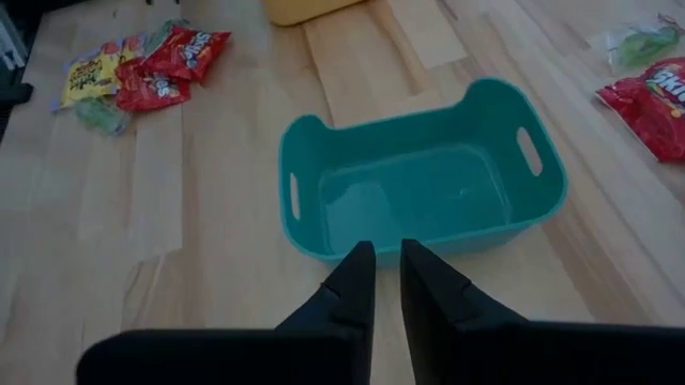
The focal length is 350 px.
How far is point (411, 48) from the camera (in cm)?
32.7
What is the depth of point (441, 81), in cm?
30.2
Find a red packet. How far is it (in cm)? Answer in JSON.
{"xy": [184, 57], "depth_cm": 34.3}
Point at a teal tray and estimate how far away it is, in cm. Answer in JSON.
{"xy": [424, 176], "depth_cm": 25.7}
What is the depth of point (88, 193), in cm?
30.6
